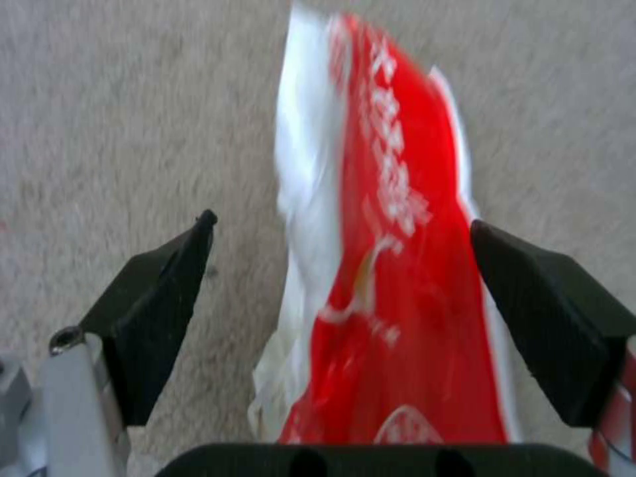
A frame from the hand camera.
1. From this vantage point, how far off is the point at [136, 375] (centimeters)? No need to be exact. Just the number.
8
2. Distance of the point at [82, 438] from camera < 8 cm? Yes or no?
Yes
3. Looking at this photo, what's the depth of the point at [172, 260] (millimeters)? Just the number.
95
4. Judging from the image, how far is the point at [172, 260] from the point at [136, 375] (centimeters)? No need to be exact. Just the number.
3
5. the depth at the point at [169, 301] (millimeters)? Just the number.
92
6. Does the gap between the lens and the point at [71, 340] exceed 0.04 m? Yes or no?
Yes
